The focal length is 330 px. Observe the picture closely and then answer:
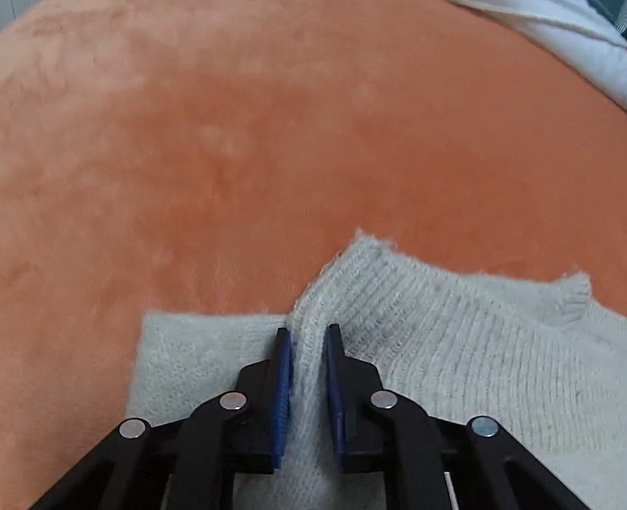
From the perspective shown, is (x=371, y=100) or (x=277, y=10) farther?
(x=277, y=10)

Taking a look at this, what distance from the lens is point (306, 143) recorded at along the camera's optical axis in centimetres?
17.7

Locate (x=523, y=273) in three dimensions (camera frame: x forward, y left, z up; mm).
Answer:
(172, -127, -11)

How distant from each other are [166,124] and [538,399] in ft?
0.795

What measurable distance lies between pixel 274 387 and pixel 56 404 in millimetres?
88

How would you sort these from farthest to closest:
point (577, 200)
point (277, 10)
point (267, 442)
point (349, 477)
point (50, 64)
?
point (277, 10) > point (577, 200) > point (50, 64) > point (349, 477) > point (267, 442)

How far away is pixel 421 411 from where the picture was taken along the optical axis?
7.0 centimetres

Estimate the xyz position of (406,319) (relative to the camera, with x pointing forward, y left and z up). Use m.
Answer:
(0.133, -0.039, -0.027)

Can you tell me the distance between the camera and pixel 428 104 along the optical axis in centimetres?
23.3

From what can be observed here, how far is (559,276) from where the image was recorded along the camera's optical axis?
181mm

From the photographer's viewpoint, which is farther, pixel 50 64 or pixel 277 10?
pixel 277 10

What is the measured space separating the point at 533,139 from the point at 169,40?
340 millimetres

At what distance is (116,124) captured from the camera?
0.503 feet

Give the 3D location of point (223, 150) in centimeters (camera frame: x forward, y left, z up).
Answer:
(16.1, 4.6, 5.4)

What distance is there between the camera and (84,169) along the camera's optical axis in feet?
0.445

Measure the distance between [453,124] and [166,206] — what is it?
212 mm

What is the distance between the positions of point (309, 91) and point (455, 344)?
176mm

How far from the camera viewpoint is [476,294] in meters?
0.148

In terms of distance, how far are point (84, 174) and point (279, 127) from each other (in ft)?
0.360

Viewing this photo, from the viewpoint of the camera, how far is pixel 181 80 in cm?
18.2

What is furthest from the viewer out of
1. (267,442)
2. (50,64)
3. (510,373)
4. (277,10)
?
(277,10)

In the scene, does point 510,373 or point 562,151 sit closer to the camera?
point 510,373

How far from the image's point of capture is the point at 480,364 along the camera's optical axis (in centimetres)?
12.9
